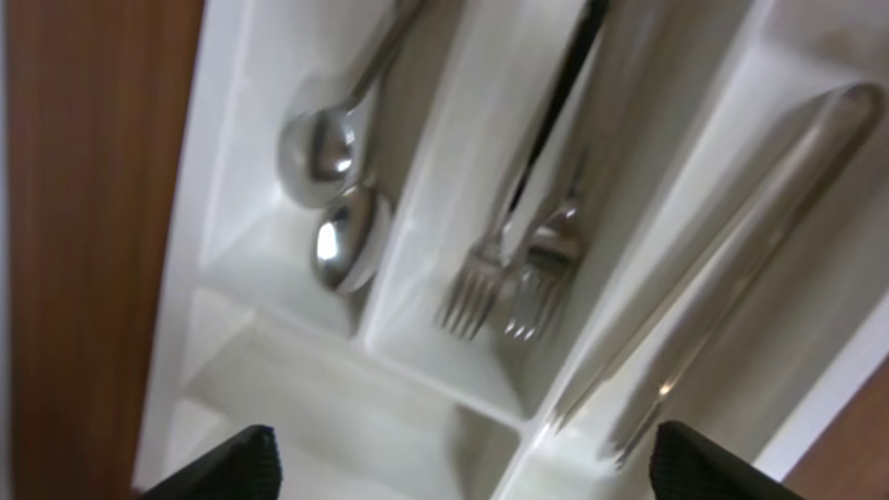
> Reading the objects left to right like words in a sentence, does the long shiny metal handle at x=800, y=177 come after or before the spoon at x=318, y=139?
after
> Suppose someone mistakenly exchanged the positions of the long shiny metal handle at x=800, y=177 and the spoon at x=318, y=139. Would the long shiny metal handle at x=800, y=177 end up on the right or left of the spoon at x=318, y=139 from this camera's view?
left
